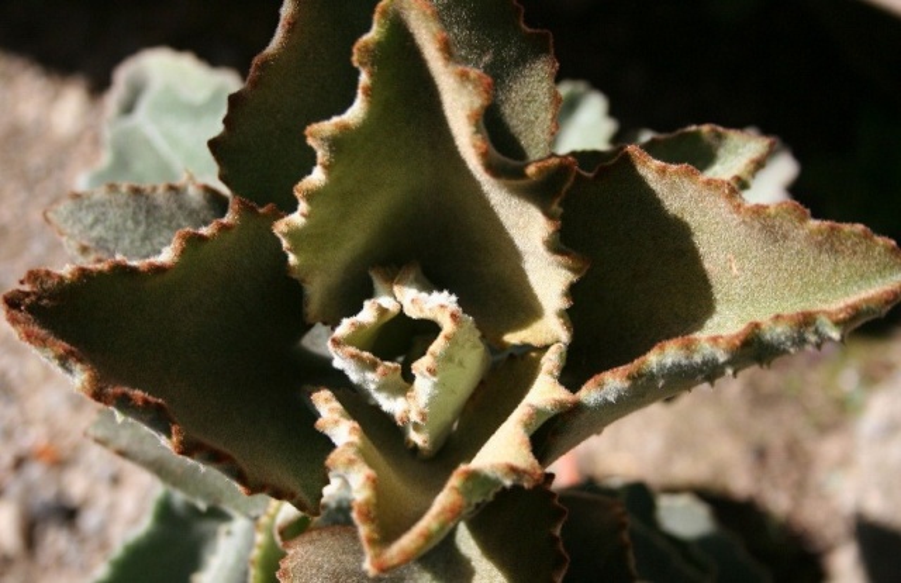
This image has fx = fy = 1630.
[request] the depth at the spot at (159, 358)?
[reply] ~36.4 cm
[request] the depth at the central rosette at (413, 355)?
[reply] ~40.2 cm
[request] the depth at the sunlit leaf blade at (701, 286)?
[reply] ~37.2 cm
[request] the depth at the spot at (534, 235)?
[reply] ~37.0 cm
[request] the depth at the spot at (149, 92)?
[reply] ~56.7 cm
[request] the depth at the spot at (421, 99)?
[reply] ~36.2 cm
